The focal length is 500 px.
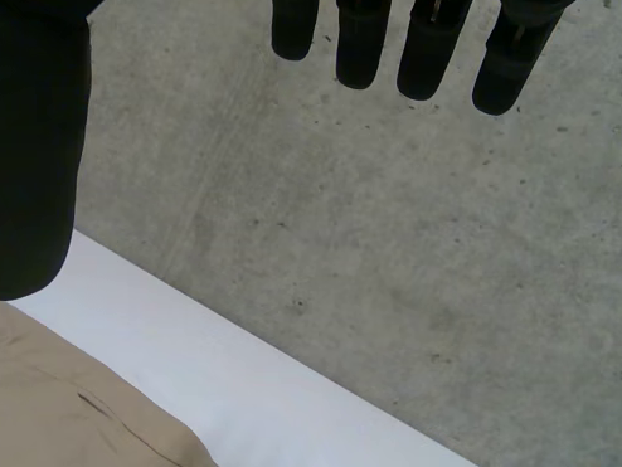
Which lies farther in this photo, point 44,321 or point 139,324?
point 139,324

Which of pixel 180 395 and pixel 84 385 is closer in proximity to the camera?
pixel 84 385

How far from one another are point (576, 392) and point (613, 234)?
0.211 m

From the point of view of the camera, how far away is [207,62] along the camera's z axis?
0.714 m

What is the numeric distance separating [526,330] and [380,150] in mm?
308

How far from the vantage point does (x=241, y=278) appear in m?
0.738

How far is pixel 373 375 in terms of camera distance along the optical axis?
717 millimetres

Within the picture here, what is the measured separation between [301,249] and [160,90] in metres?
0.319

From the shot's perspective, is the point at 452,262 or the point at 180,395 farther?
the point at 452,262

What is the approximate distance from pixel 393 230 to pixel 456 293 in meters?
0.120

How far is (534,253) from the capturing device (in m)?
0.663

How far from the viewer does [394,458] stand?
1.971 feet

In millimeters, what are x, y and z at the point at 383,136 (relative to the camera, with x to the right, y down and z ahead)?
(97, -131, 682)

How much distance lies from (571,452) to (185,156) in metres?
0.674

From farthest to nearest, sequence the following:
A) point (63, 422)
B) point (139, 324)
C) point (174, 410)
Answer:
point (139, 324) > point (174, 410) > point (63, 422)

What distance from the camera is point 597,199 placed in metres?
0.645

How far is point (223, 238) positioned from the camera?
737 mm

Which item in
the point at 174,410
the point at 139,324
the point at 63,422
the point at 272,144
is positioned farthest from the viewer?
the point at 272,144

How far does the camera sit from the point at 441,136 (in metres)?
0.669

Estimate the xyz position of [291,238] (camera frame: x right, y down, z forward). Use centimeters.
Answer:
(-2.9, 0.7, 71.9)

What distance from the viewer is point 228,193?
0.728 meters

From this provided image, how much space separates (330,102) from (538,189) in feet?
0.961

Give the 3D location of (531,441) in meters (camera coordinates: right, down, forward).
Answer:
(0.299, 0.282, 0.687)
